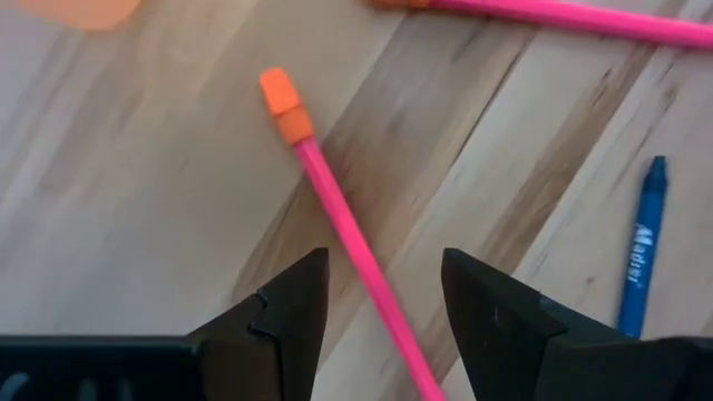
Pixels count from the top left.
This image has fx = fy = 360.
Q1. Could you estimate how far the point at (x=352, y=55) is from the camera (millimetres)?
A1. That's 123 millimetres.

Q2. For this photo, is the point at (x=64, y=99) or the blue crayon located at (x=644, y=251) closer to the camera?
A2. The point at (x=64, y=99), by the look of it.

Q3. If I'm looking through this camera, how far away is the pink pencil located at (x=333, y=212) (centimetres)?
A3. The pink pencil located at (x=333, y=212) sits about 12.3 centimetres away.

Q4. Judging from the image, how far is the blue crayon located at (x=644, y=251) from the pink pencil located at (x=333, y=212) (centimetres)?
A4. My estimate is 12.1 centimetres.

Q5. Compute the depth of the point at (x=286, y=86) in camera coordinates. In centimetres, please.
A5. The point at (x=286, y=86) sits about 11.6 centimetres away.

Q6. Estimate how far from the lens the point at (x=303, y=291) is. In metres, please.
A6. The point at (x=303, y=291) sits about 0.076 metres away.

